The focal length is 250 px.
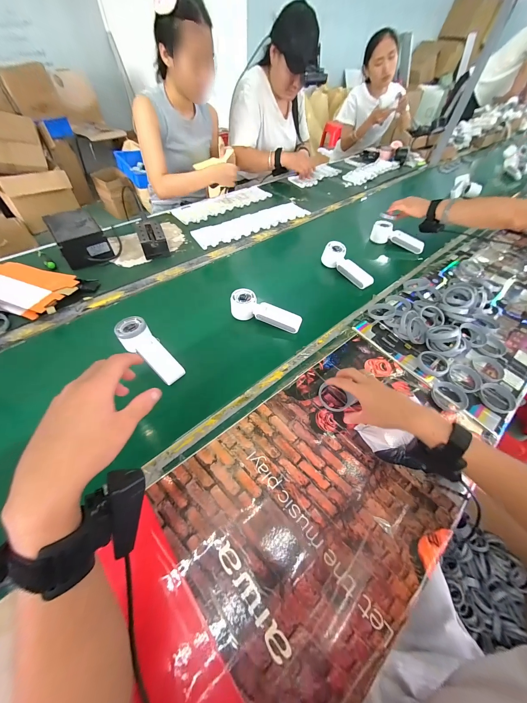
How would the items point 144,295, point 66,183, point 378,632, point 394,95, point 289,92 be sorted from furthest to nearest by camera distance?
point 66,183
point 394,95
point 289,92
point 144,295
point 378,632

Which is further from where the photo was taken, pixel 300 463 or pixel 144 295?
pixel 144 295

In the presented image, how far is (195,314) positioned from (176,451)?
406 millimetres

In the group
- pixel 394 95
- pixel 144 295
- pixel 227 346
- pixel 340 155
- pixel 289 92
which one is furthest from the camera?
pixel 340 155

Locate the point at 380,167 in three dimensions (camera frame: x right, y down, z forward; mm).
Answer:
(551, -868, 1183)

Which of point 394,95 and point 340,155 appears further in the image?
point 340,155

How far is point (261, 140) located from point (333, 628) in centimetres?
146.9

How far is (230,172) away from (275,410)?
0.875 m

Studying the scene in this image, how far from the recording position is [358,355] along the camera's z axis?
0.529 metres

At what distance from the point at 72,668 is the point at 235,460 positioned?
0.778 feet

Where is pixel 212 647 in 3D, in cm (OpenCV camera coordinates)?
(-5.6, 32.7, 27.7)

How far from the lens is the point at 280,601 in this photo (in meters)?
0.299

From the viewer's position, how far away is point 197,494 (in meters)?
0.363

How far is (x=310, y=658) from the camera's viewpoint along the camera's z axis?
273mm

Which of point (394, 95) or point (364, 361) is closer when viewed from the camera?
point (364, 361)

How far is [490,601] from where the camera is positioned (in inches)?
28.61

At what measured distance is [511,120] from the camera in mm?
1655

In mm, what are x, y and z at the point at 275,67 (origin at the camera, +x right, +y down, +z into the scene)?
(44, -1061, 937)

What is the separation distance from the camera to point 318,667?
27.0 centimetres

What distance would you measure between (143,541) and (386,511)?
1.100ft

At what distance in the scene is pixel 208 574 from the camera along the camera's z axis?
12.30 inches

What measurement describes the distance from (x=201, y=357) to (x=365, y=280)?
1.566ft

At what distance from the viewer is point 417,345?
0.544 metres
